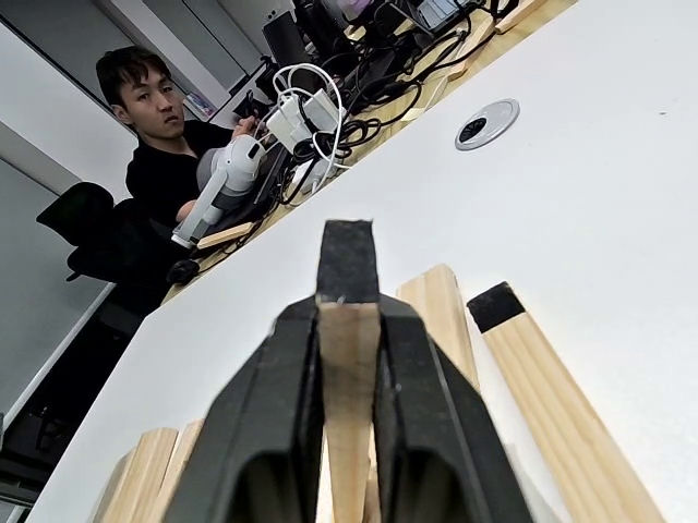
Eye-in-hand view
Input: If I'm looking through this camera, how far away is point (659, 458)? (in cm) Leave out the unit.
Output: 10.9
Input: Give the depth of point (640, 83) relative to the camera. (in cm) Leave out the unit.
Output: 21.2
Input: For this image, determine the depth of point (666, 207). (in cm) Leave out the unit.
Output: 15.6
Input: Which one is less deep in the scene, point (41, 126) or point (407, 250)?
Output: point (407, 250)
